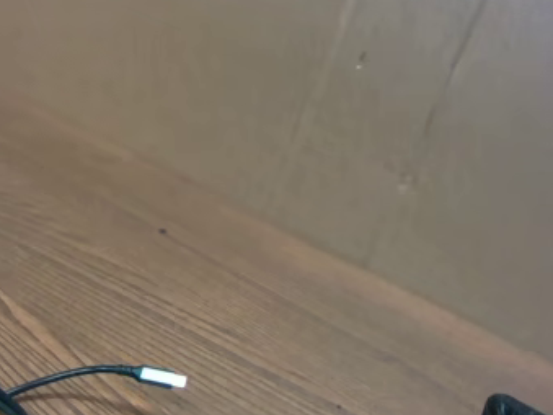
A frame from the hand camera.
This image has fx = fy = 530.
[INFO] the spot at pixel (x=142, y=71) range from camera (m): 0.757
[INFO] spatial distance the spot at pixel (x=343, y=28) to the spot at pixel (x=485, y=7) (m): 0.148
[INFO] Euclidean distance the spot at pixel (x=206, y=53) to the spot at pixel (x=106, y=110) (m): 0.196
[INFO] the spot at pixel (x=336, y=15) z distance from camera (m): 0.630
[INFO] the spot at pixel (x=485, y=7) distance from lens (m): 0.568
[INFO] nearest pick (the spot at pixel (x=522, y=17), the spot at pixel (x=106, y=110)): spot at pixel (x=522, y=17)
